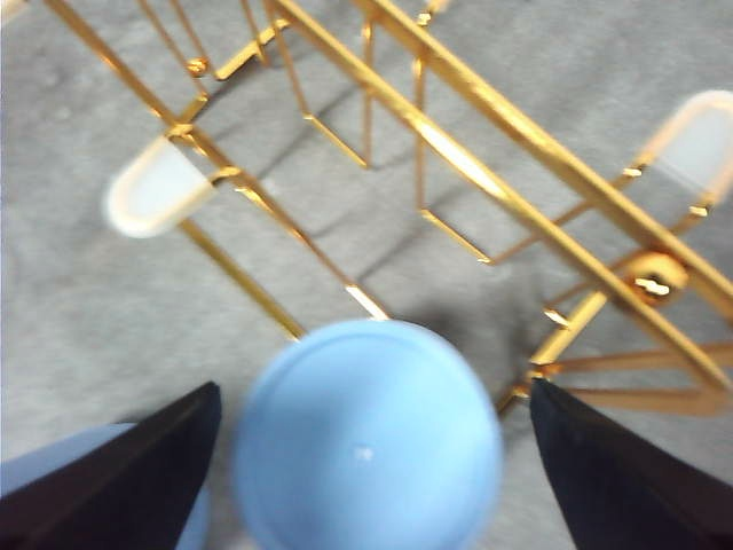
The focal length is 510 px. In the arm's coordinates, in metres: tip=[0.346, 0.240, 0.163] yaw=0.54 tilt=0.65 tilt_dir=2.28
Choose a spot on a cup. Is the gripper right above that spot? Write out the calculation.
Cup: pixel (368, 447)
Where the gripper would land: (382, 398)
Offset right in the picture ≈ -0.004 m
Offset up in the picture ≈ -0.012 m
Picture right, in the arm's axes = (cos(yaw), sin(yaw)) = (cos(0.54), sin(0.54)) = (0.858, 0.514)
Picture up, in the arm's axes = (-sin(yaw), cos(yaw)) = (-0.514, 0.858)
Move = offset right × picture right + offset up × picture up = -0.004 × (0.858, 0.514) + (-0.012) × (-0.514, 0.858) = (0.003, -0.012) m
Target = tip + move = (0.346, 0.240) + (0.003, -0.012) = (0.349, 0.228) m
Distance to move = √(0.003² + (-0.012)²) = 0.012 m
Lined up (within 0.02 m)? 0.012 < 0.02, so yes
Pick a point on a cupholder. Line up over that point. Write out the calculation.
Cupholder: pixel (480, 172)
Where the gripper would land: (382, 398)
Offset right in the picture ≈ 0.022 m
Offset up in the picture ≈ 0.039 m
Picture right, in the arm's axes = (cos(yaw), sin(yaw)) = (cos(0.54), sin(0.54)) = (0.858, 0.514)
Picture up, in the arm's axes = (-sin(yaw), cos(yaw)) = (-0.514, 0.858)
Move = offset right × picture right + offset up × picture up = 0.022 × (0.858, 0.514) + 0.039 × (-0.514, 0.858) = (-0.001, 0.045) m
Target = tip + move = (0.346, 0.240) + (-0.001, 0.045) = (0.345, 0.285) m
Distance to move = √((-0.001)² + 0.045²) = 0.045 m
Lined up to begin with (within 0.02 m)? 0.045 ≥ 0.02, so no
